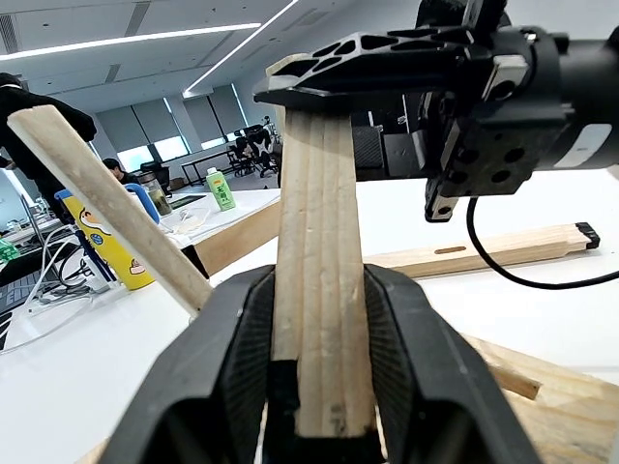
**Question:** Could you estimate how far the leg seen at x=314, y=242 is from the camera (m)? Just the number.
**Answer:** 0.091

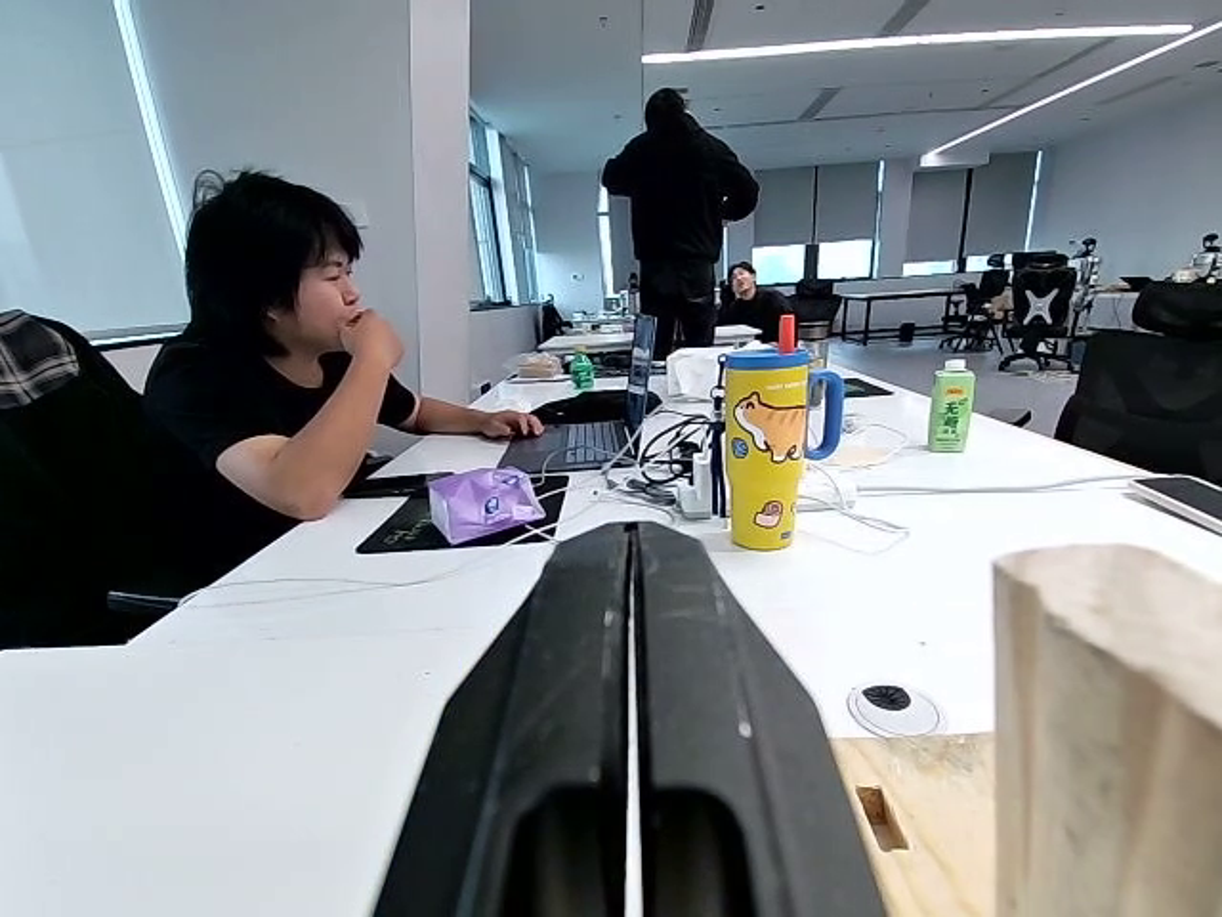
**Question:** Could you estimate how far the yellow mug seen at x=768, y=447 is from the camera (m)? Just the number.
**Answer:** 0.591

